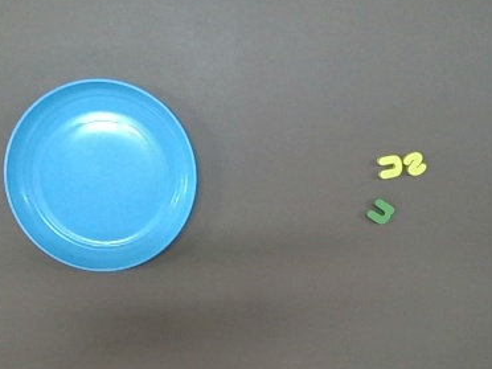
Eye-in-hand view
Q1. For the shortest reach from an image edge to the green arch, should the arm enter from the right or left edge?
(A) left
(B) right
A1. (B) right

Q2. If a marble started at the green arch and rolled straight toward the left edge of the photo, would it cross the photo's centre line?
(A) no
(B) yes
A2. (B) yes

